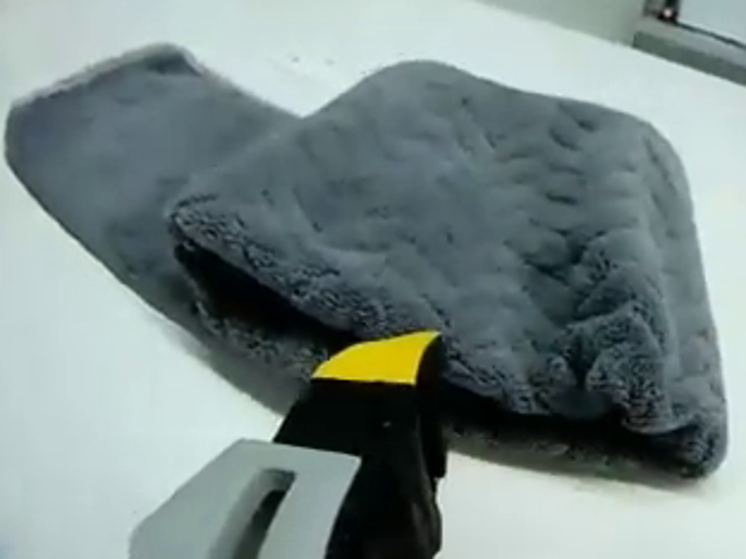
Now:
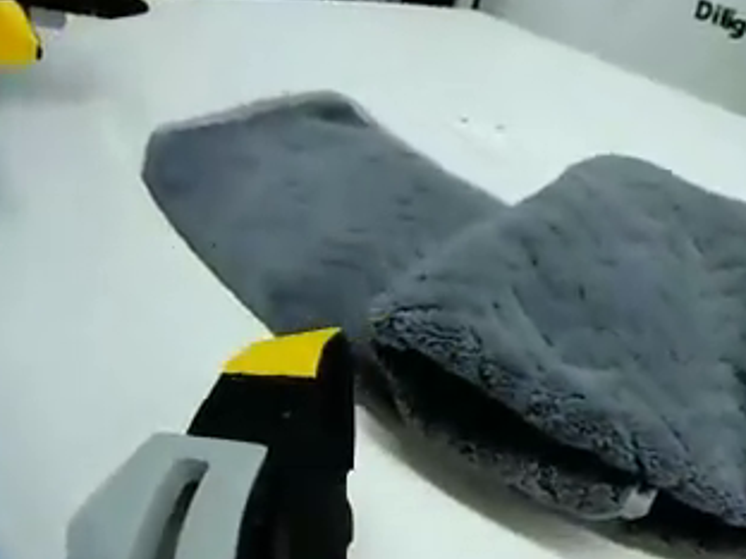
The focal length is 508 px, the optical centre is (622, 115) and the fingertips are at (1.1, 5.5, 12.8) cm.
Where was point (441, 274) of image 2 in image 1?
[224, 175]
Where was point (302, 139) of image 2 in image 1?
[136, 93]
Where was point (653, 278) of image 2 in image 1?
[437, 169]
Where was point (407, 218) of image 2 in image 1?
[223, 148]
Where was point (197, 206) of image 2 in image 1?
[46, 168]
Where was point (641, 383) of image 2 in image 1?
[409, 264]
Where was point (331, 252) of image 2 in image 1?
[159, 189]
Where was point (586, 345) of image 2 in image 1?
[356, 230]
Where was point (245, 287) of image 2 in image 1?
[85, 232]
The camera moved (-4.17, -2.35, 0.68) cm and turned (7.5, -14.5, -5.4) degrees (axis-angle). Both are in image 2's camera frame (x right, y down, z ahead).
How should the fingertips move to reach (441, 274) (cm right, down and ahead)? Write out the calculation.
Match in image 1: (224, 175)
Lens distortion: too large to triangulate
Estimated depth: about 15.1 cm
Right of the camera: about -5.9 cm
Down from the camera: about 5.1 cm
Offset = (right, down, depth) - fingertips = (-5.9, 5.1, 15.1) - (1.1, 5.5, 12.8) = (-7.0, -0.4, 2.3) cm
Is that point where the fingertips would close? no
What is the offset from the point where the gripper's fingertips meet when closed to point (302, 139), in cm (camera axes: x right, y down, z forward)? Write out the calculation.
Match in image 1: (136, 93)
Lens distortion: too large to triangulate
Estimated depth: about 26.7 cm
Right of the camera: about -19.7 cm
Down from the camera: about 1.5 cm
Offset = (right, down, depth) - fingertips = (-19.7, 1.5, 26.7) - (1.1, 5.5, 12.8) = (-20.8, -4.0, 13.9) cm
Is that point where the fingertips would close? no
